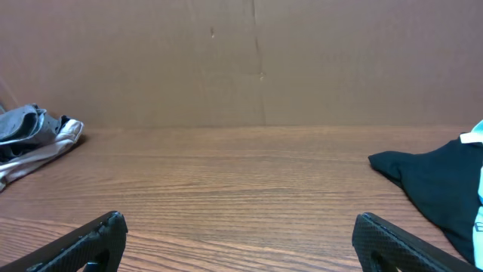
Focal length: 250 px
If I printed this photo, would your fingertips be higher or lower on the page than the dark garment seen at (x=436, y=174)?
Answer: lower
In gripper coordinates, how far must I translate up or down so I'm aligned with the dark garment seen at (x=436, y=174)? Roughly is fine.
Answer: 5 in down
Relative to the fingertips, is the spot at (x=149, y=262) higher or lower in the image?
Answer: lower
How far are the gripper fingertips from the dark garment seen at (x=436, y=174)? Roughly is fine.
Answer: 15 in
